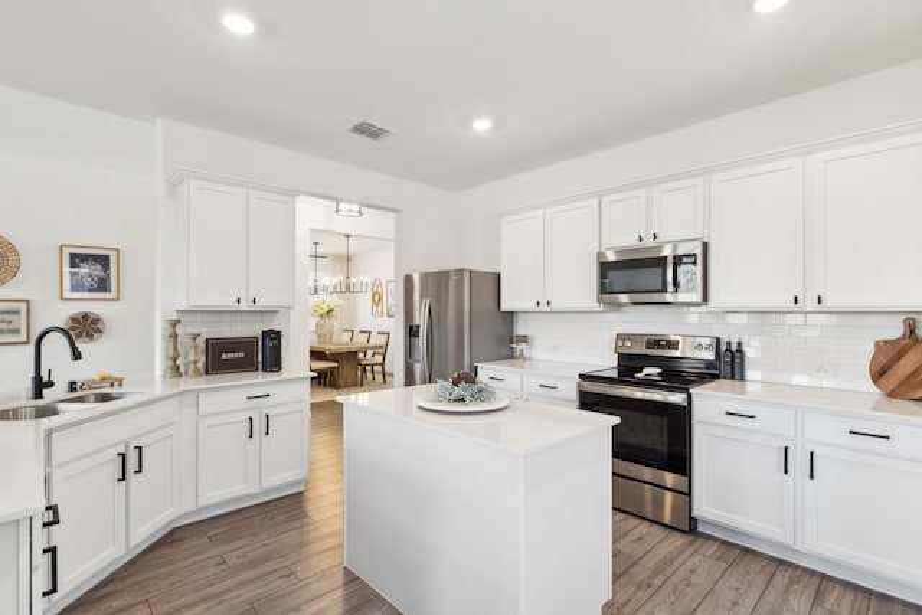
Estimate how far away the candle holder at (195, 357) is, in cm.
343.9
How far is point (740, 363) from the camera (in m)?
3.186
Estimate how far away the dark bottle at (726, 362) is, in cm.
322.9
